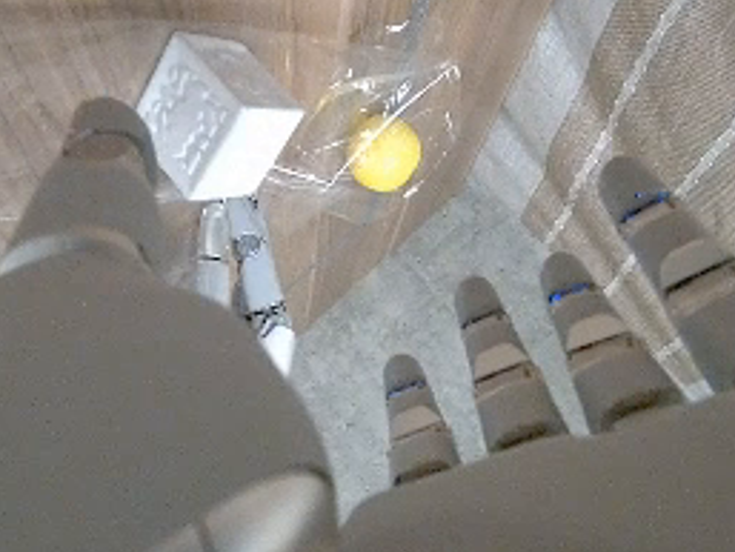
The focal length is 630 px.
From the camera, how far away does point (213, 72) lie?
28.4 centimetres

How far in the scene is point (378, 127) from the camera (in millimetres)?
521

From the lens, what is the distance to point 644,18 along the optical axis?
0.623 meters

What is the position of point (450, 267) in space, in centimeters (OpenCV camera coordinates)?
(12.3, -1.1, 96.6)

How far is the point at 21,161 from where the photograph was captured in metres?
0.280

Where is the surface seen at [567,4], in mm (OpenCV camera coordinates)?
(208, -261, 681)

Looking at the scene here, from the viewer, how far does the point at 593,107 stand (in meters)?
0.736

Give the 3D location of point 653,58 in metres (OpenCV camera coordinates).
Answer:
(0.278, -0.195, 0.639)

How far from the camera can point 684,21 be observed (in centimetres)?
59.4

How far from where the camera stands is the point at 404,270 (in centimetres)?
96.2

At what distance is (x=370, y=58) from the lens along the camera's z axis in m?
0.472

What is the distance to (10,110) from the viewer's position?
0.256m
